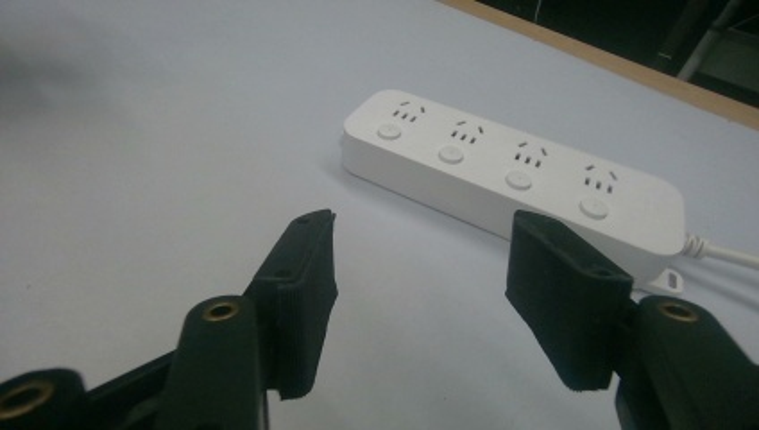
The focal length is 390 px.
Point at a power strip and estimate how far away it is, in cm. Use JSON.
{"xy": [478, 169], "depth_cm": 22.5}
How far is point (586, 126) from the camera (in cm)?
32.1
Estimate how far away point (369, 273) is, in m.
0.209
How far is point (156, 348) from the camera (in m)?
0.173
